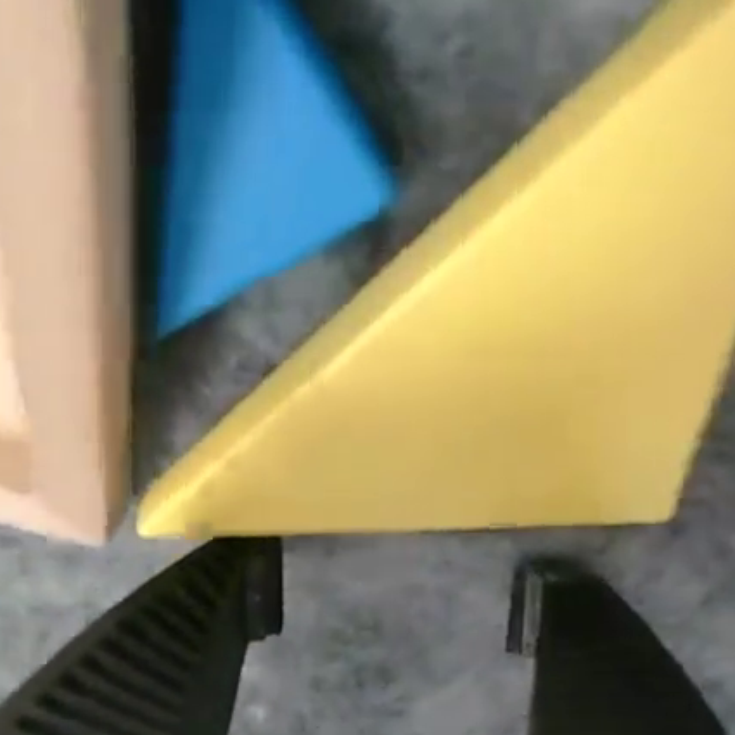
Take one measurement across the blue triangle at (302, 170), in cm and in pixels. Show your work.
True size ≈ 2.7 cm
Endpoints: (165, 166), (388, 174)
Apparent size = √((388 − 165)² + (174 − 166)²) = 223 px
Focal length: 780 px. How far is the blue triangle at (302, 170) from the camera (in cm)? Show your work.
Distance = focal length × true size / apparent size = 780 × 2.7 / 223 = 9.4 cm
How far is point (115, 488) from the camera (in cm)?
12.2
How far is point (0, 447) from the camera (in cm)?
12.9
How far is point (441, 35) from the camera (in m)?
0.086
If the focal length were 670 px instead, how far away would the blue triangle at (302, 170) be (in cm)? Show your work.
Distance = focal length × true size / apparent size = 670 × 2.7 / 223 = 8.1 cm
